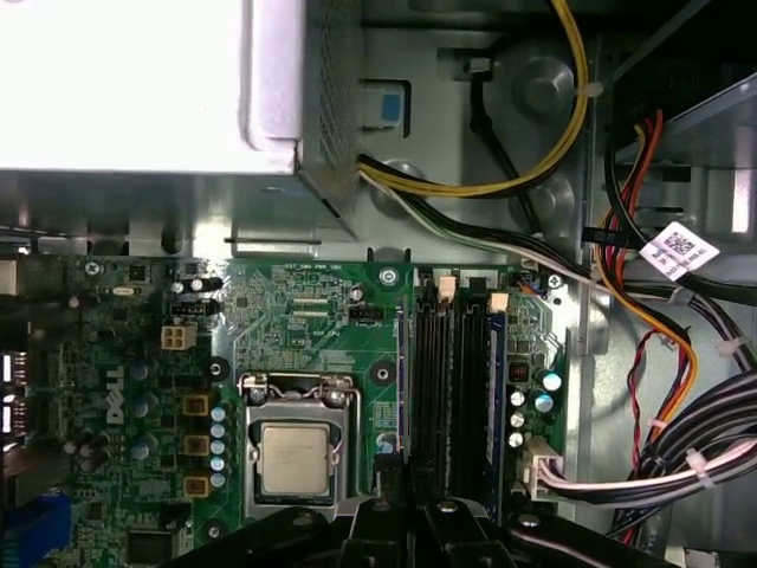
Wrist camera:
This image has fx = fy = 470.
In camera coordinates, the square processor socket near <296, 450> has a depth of 20.4 cm.
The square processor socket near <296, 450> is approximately 3.0 cm in width.
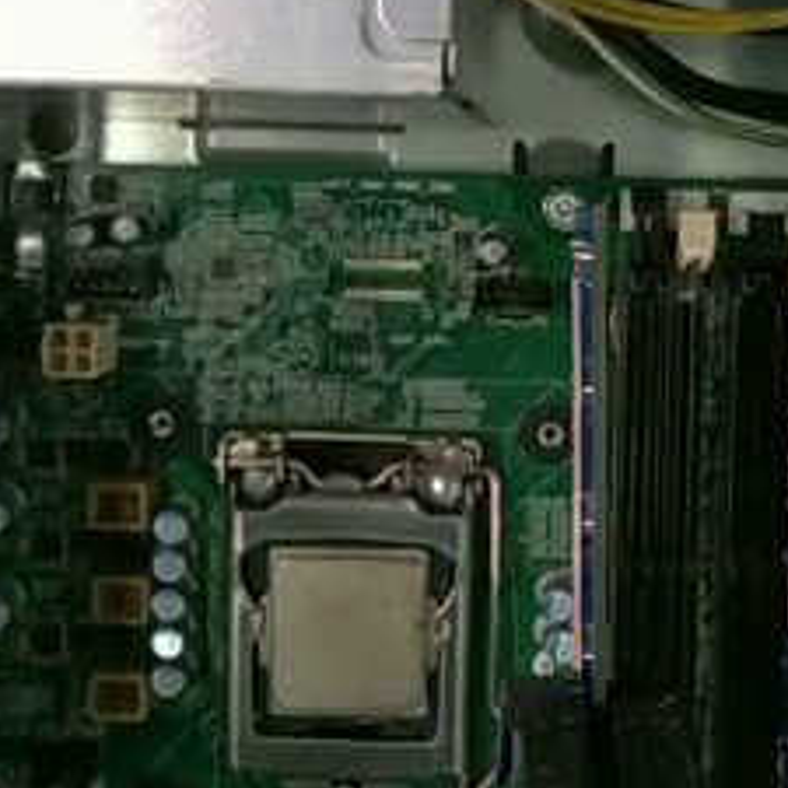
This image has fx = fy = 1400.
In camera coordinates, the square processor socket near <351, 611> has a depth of 26.1 cm.
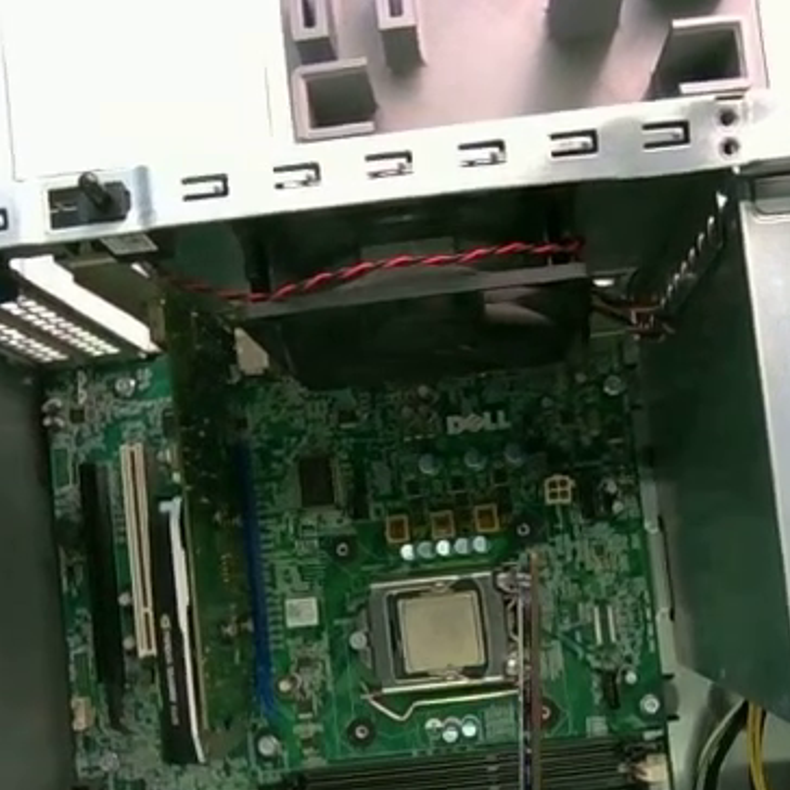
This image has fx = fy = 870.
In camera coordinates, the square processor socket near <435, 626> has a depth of 34.8 cm.
